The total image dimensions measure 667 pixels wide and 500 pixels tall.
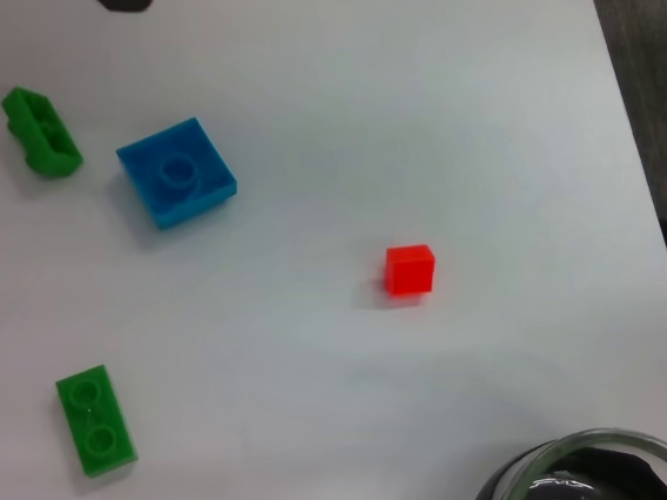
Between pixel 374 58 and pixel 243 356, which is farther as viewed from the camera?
pixel 374 58

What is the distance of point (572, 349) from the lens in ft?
0.864

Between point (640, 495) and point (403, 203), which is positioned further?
point (403, 203)

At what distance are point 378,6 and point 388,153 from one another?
7.4 centimetres

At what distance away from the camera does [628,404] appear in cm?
25.7

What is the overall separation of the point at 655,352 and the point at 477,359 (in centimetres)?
6.9

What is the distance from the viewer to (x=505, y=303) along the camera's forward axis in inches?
10.52

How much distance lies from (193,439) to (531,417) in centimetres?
11.7

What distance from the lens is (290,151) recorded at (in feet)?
0.925

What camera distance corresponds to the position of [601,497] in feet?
0.768

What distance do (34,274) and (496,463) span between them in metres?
0.171

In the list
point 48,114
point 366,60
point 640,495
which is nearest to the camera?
point 640,495

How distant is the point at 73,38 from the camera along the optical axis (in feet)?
0.950

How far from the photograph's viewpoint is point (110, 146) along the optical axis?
27.3 cm

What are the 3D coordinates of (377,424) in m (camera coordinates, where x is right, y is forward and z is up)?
(0.015, 0.244, -0.060)

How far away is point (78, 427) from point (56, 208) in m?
0.082

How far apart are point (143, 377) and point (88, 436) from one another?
0.027 metres

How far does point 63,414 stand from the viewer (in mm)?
233

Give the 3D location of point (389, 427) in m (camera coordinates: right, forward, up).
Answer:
(0.019, 0.244, -0.061)

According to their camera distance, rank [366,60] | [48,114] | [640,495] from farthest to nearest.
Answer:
[366,60] > [48,114] > [640,495]

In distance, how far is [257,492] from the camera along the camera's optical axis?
231mm

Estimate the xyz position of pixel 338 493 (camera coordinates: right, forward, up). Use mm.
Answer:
(2, 234, -80)

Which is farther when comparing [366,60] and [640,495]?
[366,60]
